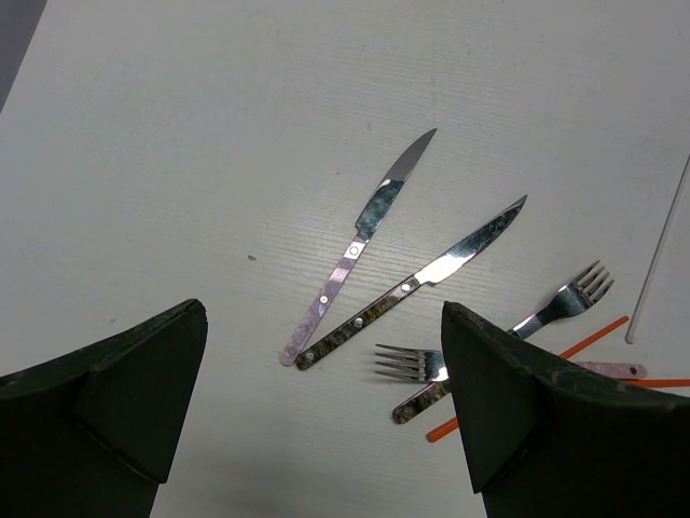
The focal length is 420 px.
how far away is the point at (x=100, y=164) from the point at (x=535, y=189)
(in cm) 37.3 cm
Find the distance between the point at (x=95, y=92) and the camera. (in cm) 37.5 cm
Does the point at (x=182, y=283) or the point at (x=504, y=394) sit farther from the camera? The point at (x=182, y=283)
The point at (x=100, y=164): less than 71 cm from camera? Yes
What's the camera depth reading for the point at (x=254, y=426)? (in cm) 31.9 cm
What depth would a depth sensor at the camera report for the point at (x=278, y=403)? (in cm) 32.2 cm
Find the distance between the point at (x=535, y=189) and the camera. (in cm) 35.9 cm
